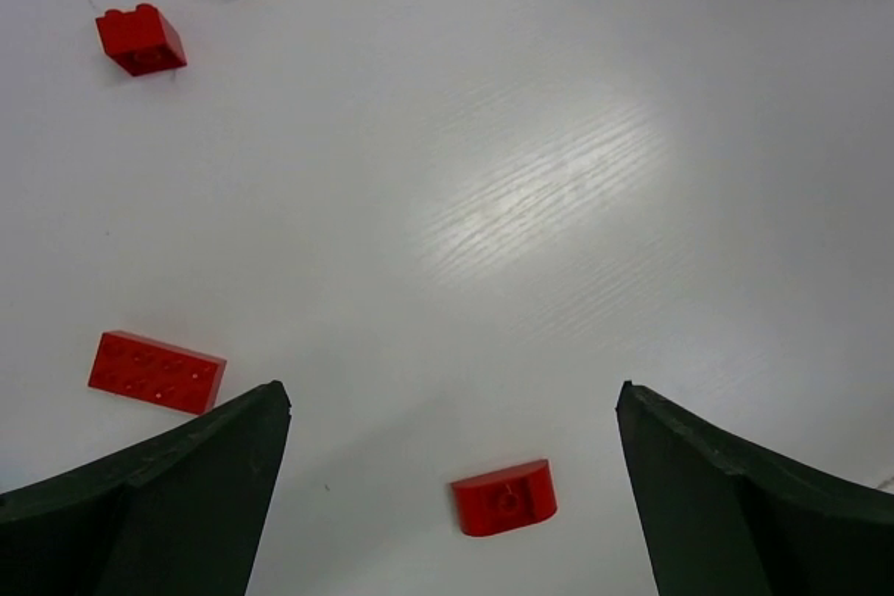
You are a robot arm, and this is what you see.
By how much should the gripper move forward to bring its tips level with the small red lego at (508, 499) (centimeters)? Around 6.2 cm.
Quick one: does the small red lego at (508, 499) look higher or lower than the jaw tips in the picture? Lower.
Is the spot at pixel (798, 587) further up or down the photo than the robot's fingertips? Down.
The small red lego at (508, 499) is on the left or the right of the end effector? Right.
